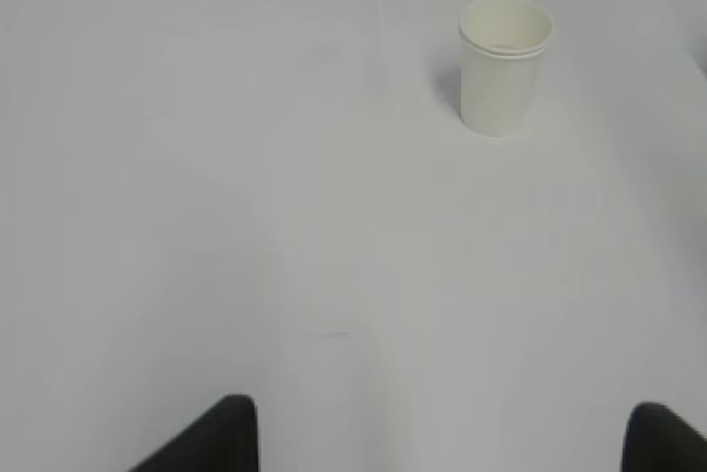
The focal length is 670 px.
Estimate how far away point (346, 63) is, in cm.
58.5
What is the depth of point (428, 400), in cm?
37.5
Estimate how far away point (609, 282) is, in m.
0.44
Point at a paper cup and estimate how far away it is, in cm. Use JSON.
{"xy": [506, 30], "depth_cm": 51.4}
